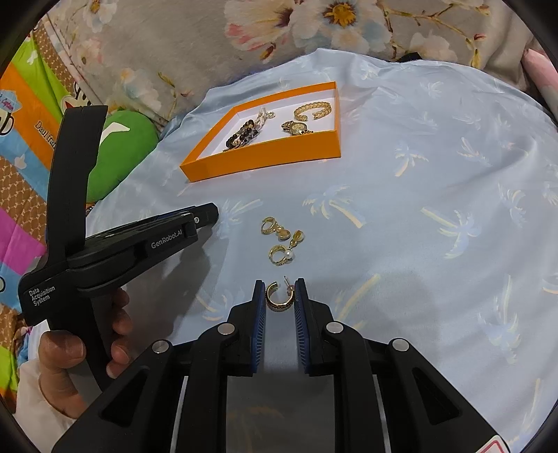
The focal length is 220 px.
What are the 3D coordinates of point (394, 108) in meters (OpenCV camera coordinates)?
(0.161, -0.178, 0.236)

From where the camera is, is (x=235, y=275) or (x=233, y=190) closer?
(x=235, y=275)

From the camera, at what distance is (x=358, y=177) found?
17.7cm

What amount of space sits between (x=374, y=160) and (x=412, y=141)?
61 millimetres

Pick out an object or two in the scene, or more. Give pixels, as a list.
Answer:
- matching half-hoop earring (277, 296)

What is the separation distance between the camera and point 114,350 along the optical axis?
93mm

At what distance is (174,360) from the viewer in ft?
0.20

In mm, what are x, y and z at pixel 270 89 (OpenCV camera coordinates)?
(-21, -303, 377)

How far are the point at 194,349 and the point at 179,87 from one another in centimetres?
65.1

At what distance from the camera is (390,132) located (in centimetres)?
20.6

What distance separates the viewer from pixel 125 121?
48.3cm

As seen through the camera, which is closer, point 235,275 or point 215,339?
point 215,339

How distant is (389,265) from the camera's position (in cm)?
11.9

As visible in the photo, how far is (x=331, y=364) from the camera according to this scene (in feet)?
0.21

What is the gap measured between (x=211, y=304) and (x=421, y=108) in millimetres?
354

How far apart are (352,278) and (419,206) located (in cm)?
7.9

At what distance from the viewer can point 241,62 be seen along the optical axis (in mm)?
402
